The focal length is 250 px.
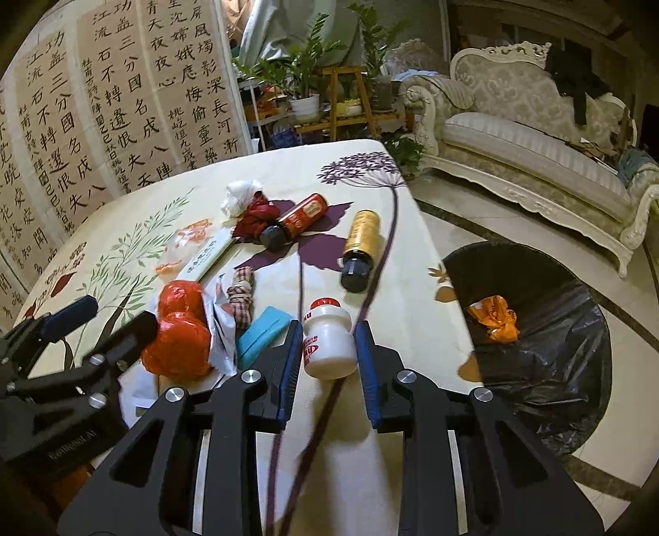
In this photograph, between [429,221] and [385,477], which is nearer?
[385,477]

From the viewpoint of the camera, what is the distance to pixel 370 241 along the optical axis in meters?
0.186

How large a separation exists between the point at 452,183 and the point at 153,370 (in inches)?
69.74

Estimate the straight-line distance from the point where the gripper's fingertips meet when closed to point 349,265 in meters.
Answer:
0.060

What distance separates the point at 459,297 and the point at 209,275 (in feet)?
1.046

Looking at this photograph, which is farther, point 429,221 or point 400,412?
point 429,221

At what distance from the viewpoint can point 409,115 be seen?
2.292 m

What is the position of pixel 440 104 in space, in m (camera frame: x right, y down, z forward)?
(0.658, -0.970, 1.191)

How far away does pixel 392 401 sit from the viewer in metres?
0.070

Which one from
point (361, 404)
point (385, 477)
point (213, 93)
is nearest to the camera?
point (385, 477)

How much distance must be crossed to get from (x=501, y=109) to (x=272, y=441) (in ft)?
7.089

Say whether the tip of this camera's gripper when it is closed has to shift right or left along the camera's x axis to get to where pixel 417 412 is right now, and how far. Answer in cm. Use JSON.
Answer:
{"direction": "right", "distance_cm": 2.3}

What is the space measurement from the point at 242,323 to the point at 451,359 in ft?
0.445

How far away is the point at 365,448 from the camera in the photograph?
103 millimetres

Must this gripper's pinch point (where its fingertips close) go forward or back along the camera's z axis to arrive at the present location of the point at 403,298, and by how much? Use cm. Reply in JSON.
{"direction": "forward", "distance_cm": 3.8}

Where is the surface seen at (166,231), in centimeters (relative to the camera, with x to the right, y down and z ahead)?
(-22.0, -4.6, 28.7)

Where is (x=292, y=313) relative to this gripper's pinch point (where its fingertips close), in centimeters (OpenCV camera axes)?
(-2.7, -0.4, 4.2)

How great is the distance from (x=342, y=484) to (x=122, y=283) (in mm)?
294

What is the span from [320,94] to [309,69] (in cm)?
16.5

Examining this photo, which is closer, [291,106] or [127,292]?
[127,292]

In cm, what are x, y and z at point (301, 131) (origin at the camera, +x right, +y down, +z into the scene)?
(-14.0, -65.7, 111.1)

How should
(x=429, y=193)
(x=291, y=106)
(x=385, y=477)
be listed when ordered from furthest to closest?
1. (x=429, y=193)
2. (x=291, y=106)
3. (x=385, y=477)

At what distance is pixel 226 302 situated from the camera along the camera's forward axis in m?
0.169

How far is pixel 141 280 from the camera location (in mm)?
222

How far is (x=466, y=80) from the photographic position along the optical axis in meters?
1.391

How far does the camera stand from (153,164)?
2.561 ft

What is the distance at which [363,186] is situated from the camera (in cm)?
28.7
